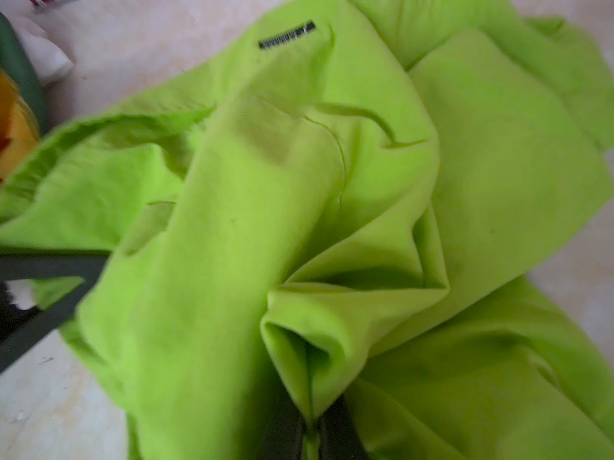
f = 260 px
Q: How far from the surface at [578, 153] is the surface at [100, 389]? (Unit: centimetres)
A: 34.8
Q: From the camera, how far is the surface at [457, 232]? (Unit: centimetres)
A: 13.0
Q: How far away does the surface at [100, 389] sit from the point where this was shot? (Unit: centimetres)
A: 21.0
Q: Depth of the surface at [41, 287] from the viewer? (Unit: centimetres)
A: 13.6
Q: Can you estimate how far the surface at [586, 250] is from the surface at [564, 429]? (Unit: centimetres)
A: 8.3
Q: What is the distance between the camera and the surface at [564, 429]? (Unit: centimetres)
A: 10.7
